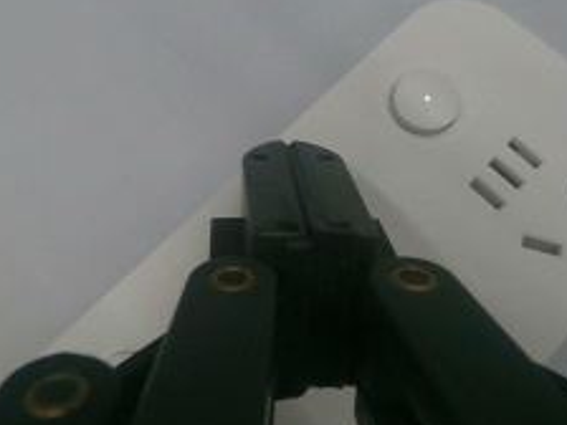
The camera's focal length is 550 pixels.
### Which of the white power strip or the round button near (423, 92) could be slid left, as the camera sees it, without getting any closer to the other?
the round button

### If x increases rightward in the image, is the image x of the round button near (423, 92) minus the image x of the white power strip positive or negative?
negative

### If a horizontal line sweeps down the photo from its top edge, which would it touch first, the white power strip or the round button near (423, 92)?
the round button

